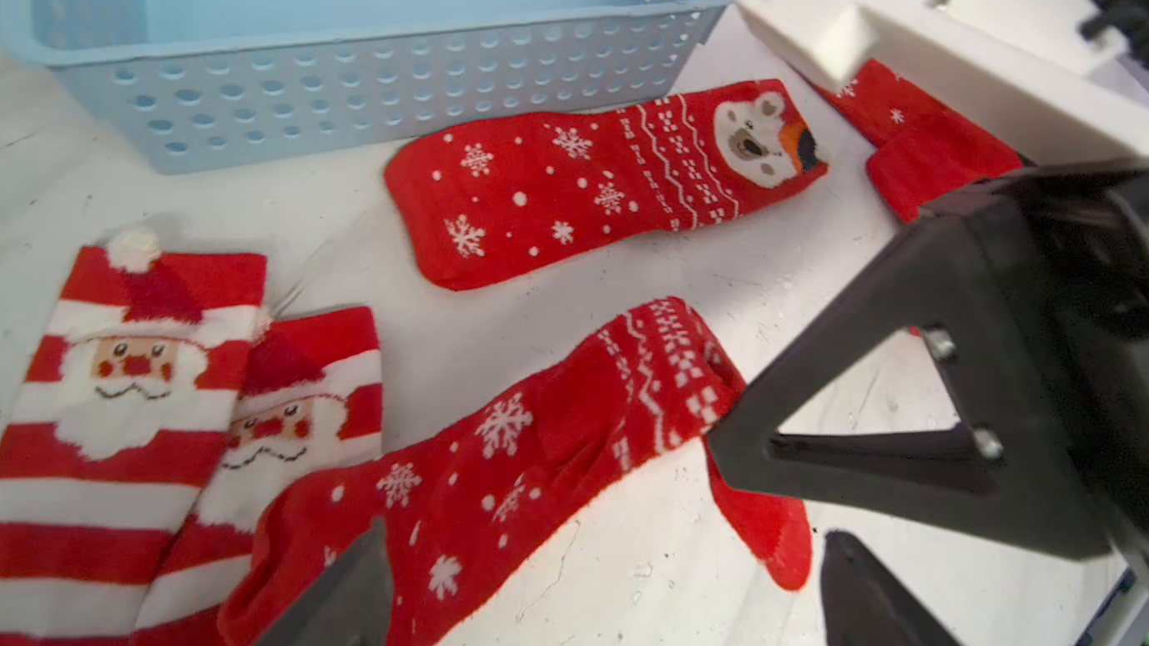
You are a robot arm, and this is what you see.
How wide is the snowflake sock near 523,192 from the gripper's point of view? 71 millimetres
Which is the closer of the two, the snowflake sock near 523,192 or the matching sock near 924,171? the snowflake sock
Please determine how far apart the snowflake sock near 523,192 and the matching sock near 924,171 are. 255 millimetres
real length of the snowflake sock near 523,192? 237 millimetres
